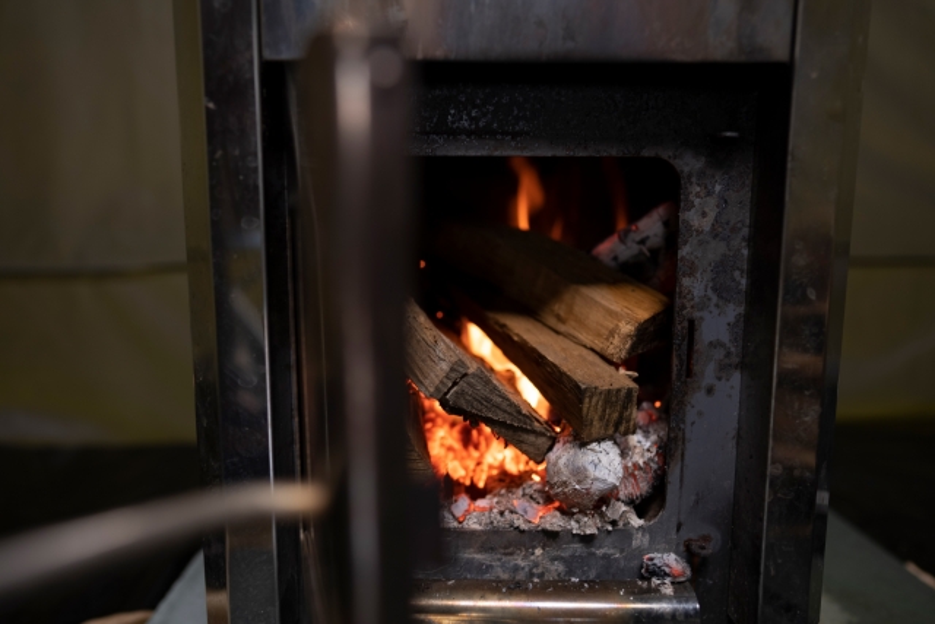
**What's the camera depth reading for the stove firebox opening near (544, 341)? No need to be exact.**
roughly 49cm

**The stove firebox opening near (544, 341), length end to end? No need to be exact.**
roughly 20cm

